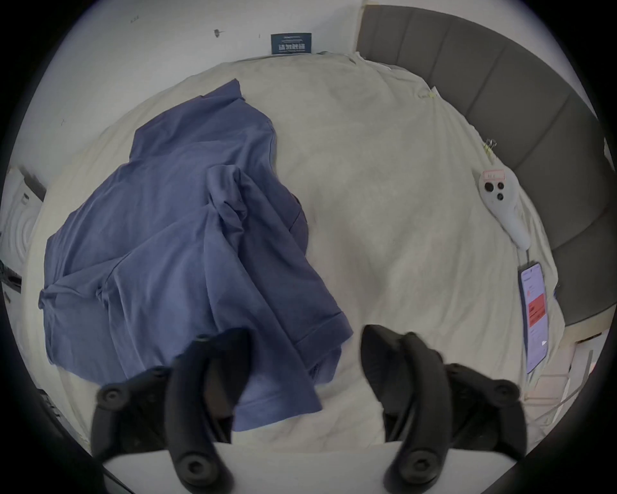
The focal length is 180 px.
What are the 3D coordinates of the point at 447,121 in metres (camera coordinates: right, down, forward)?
(0.256, -0.233, 0.219)

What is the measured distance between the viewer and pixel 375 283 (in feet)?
0.444

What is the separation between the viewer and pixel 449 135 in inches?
8.05

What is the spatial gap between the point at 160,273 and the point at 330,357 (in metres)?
0.199

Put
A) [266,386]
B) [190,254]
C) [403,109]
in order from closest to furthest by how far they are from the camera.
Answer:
[266,386] < [190,254] < [403,109]

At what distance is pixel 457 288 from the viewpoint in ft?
0.436

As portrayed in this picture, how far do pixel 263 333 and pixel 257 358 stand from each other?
2.3 centimetres

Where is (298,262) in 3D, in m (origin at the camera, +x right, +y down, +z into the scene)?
(-0.010, 0.015, 0.175)

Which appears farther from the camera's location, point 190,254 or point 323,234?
point 190,254

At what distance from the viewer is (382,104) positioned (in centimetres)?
22.9

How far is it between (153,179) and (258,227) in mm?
150

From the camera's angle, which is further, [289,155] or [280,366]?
[289,155]

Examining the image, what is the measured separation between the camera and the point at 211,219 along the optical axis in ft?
0.572

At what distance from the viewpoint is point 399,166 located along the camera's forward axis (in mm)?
176

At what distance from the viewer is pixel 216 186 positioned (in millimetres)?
179

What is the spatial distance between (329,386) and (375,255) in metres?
0.108

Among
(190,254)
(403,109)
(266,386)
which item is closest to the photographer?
(266,386)

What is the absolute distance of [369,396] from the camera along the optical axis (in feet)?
0.343

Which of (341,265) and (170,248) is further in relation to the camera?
(170,248)

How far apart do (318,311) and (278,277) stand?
4.9 centimetres

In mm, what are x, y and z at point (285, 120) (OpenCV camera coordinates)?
(-31, -168, 203)

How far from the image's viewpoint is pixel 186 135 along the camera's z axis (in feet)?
0.584

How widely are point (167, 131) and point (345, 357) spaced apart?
33.6 cm
